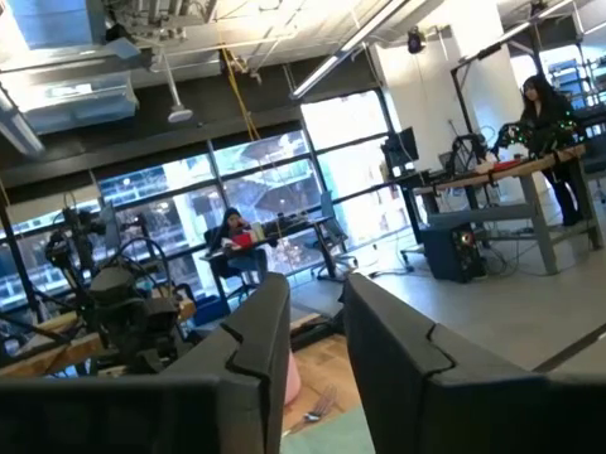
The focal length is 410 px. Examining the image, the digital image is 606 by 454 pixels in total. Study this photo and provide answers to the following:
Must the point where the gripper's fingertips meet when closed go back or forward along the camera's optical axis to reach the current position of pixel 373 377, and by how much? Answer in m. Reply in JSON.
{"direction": "back", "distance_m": 0.027}

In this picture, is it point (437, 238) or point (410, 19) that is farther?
point (410, 19)

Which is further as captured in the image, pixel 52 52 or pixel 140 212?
pixel 140 212

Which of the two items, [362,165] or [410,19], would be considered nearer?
[410,19]

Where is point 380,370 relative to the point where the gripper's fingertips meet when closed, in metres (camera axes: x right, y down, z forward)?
(0.008, 0.009, -0.032)

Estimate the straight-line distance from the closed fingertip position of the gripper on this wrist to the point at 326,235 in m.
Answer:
4.830

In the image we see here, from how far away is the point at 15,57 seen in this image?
318.6 cm

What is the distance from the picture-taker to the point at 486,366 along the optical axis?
61 millimetres

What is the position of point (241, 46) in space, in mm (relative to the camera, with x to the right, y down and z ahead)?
(-627, -1852, 4168)

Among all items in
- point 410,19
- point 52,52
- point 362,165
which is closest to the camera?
point 52,52

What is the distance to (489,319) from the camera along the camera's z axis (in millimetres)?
2697

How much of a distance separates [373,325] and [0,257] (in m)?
4.544

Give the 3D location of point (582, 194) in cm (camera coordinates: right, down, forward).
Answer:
(217.4, -25.1, 326.4)

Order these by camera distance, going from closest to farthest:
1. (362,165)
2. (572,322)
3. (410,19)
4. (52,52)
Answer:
(572,322) → (52,52) → (410,19) → (362,165)

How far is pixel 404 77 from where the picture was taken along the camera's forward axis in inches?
193.07

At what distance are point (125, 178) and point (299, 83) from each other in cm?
236.6

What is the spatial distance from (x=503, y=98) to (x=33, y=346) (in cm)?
480.1

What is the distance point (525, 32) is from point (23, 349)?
5.420 metres

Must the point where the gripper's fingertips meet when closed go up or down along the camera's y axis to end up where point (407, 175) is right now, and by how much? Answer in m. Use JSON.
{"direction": "up", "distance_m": 0.577}

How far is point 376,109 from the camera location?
5.242 m

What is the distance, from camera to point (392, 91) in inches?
193.33

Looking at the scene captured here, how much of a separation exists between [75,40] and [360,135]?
3.335 m

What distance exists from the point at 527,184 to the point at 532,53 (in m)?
2.380

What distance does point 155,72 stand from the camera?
429.5 cm

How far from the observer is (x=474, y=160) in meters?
3.923

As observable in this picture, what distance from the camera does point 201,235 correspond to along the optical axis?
4.788 metres

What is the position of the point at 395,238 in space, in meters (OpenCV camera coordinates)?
(1.131, 0.145, 5.095)
